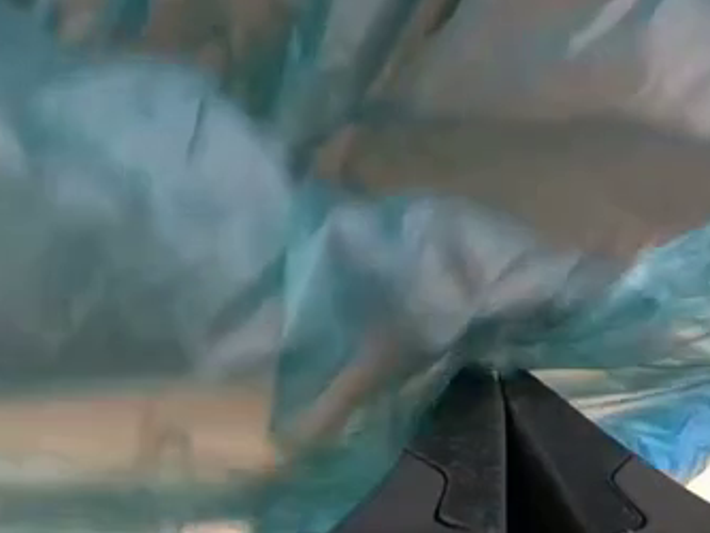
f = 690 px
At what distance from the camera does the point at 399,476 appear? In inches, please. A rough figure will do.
Somewhere near 3 inches.
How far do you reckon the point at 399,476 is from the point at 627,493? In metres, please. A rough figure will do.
That's roughly 0.02 metres.
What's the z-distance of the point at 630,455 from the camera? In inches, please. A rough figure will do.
About 3 inches.
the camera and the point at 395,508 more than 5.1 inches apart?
No.
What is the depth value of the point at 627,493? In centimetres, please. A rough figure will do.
Close to 6 centimetres.
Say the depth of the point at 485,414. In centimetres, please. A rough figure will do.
8 centimetres, roughly.
